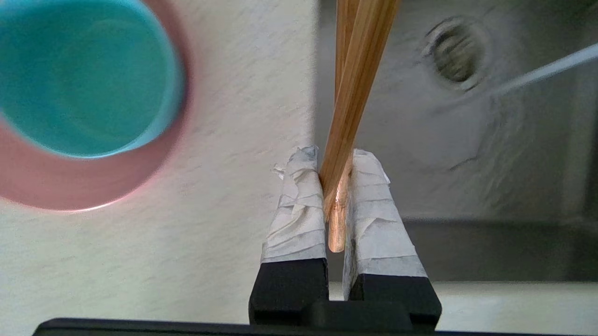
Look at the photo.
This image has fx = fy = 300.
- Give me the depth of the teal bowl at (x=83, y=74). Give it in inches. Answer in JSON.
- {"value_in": 9.4}
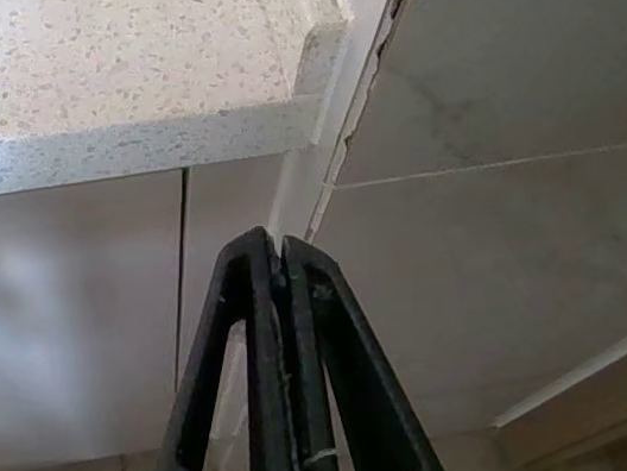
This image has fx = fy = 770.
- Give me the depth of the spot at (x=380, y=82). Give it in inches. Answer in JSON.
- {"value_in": 12.3}
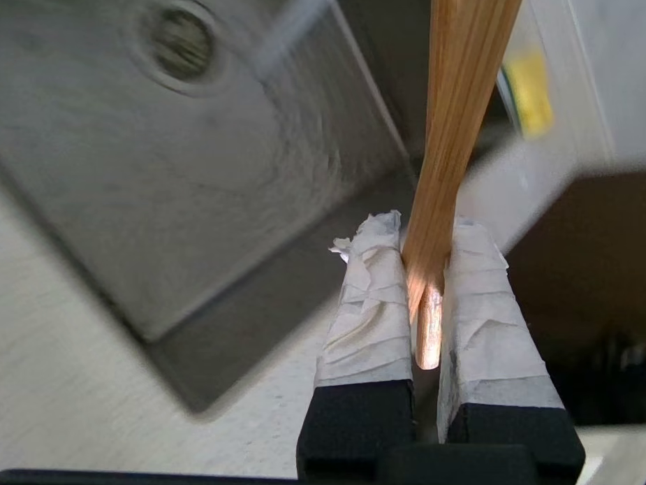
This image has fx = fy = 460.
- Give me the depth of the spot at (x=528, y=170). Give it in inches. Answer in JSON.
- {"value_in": 23.6}
